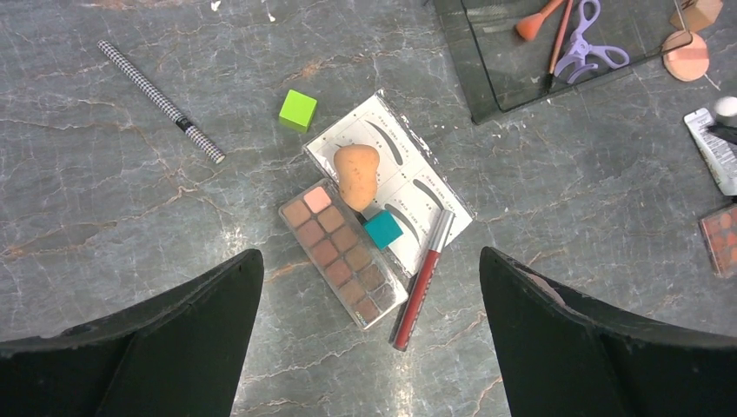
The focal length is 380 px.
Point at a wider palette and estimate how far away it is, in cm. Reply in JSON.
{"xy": [321, 221], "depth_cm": 32.6}
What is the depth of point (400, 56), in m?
0.358
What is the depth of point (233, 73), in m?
0.323
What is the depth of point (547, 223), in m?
0.381
